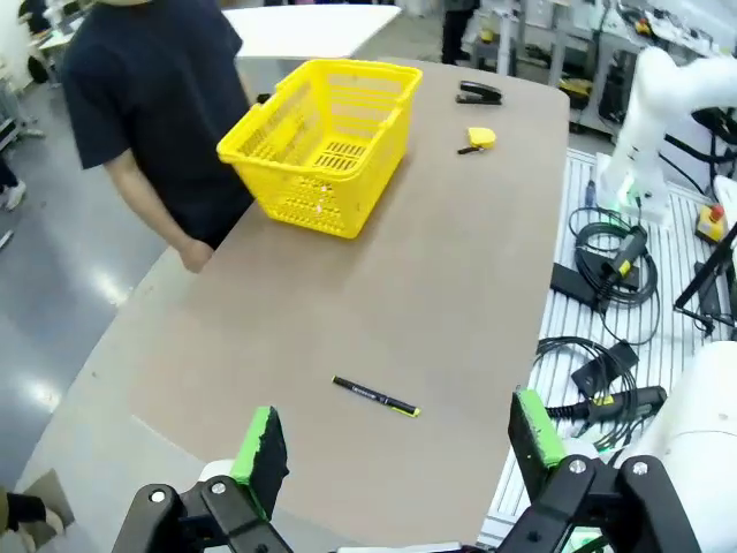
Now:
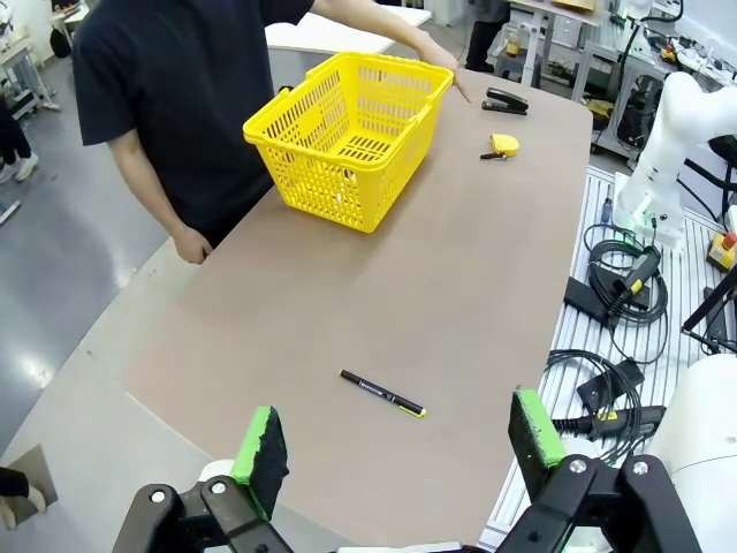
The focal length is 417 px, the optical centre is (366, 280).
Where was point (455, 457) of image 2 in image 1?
[450, 454]
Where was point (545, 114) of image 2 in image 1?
[520, 102]
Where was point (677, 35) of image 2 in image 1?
[650, 7]
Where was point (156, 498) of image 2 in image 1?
on the gripper
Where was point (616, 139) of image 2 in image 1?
[598, 117]
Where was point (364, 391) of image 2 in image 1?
[357, 395]
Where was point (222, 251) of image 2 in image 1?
[213, 265]
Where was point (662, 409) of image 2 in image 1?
[659, 390]
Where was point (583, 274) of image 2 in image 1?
[570, 260]
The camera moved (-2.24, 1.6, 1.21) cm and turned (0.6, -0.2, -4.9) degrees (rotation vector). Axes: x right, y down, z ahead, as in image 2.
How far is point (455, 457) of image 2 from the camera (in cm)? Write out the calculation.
In image 1: (450, 454)
Lens distortion: too large to triangulate
Estimated depth ≈ 51.0 cm
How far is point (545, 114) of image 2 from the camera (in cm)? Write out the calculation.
In image 1: (520, 102)
Lens distortion: too large to triangulate
Estimated depth ≈ 97.7 cm
